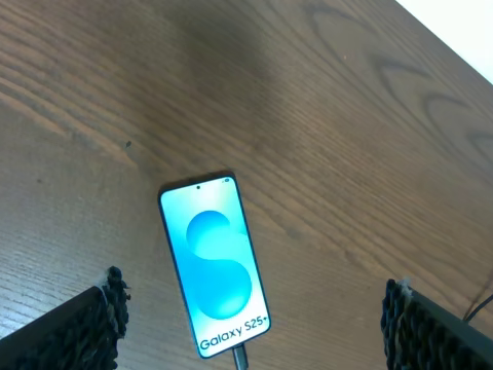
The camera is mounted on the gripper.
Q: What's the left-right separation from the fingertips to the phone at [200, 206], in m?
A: left 0.051
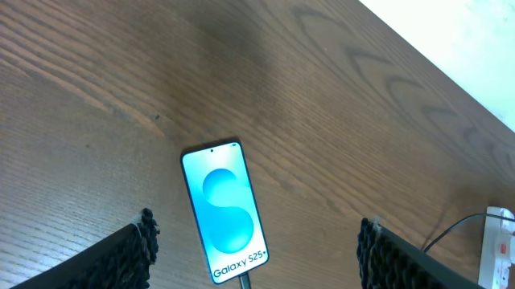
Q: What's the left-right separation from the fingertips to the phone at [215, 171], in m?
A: left 0.051
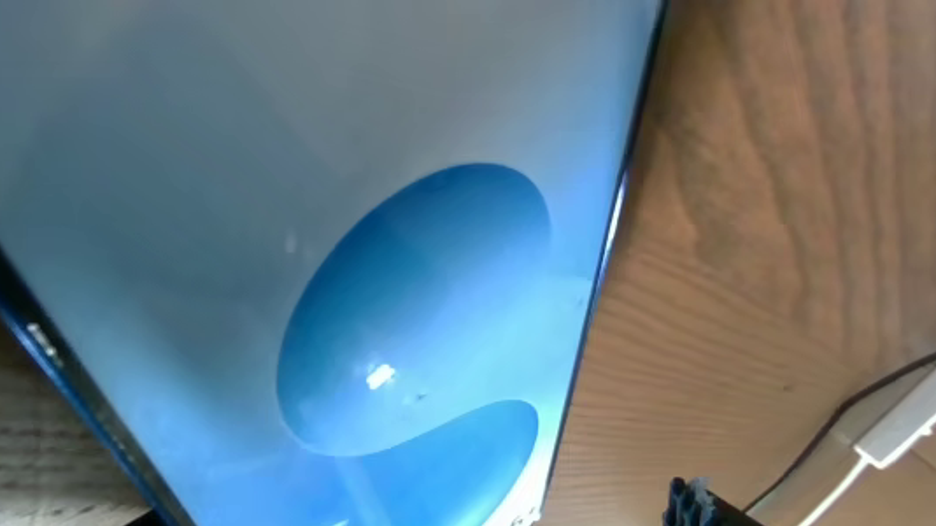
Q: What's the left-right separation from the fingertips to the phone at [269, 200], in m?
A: left 0.016
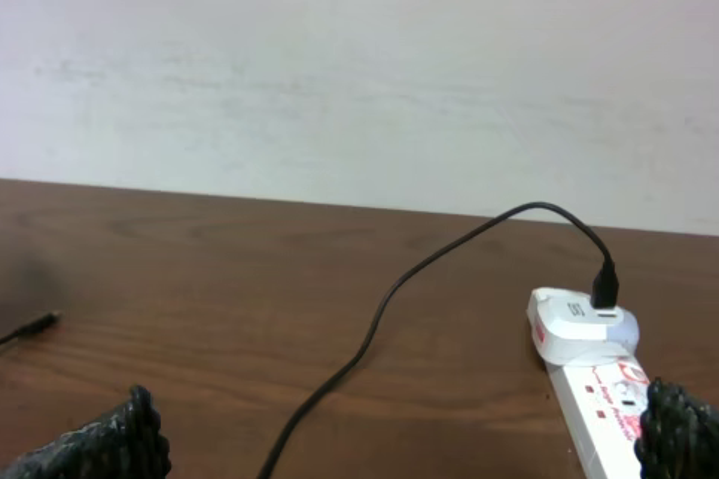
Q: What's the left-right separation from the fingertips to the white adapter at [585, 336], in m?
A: right 0.128
